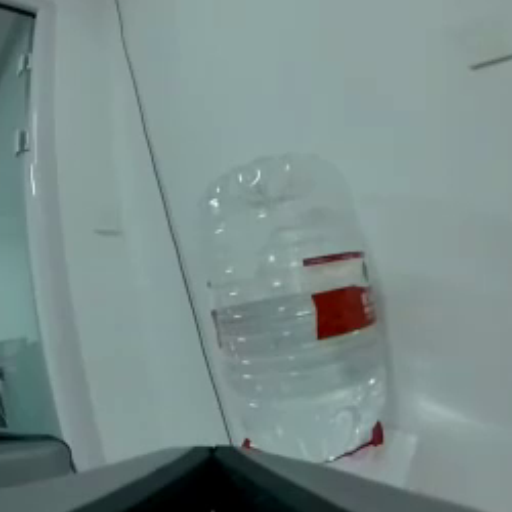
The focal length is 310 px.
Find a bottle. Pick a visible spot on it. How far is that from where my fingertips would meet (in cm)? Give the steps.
Where the fingertips would meet: at (196, 435), depth: about 10.7 cm
Bottle: at (302, 351), depth: about 37.6 cm
Ahead = object depth - fingertip depth = 37.6 - 10.7 = 26.9 cm
Right of the fingertips: about 11.6 cm
Down from the fingertips: about 2.3 cm
Total distance = sqrt(ahead^2 + right^2 + down^2) = sqrt(26.9^2 + 11.6^2 + 2.3^2) = 29.4 cm
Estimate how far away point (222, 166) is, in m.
0.725
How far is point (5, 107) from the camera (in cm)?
104.6
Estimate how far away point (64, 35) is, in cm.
90.9
